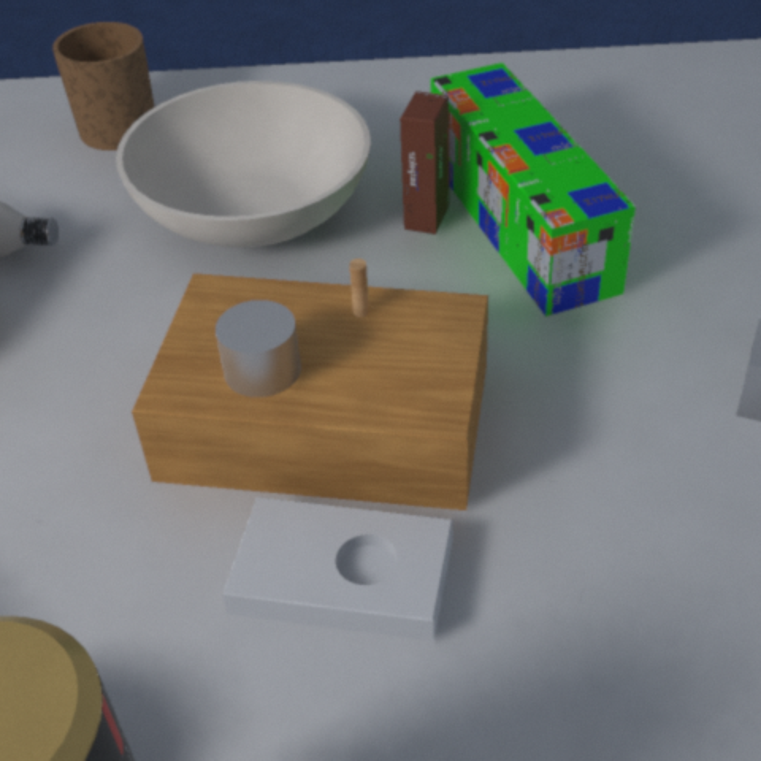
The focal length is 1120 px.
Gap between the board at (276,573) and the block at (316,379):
1.2 cm
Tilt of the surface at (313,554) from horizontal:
0 deg
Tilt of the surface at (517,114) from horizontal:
0 deg
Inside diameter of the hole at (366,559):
2.3 cm
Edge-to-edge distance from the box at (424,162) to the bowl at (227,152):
1.9 cm
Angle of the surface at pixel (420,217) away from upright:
0 deg
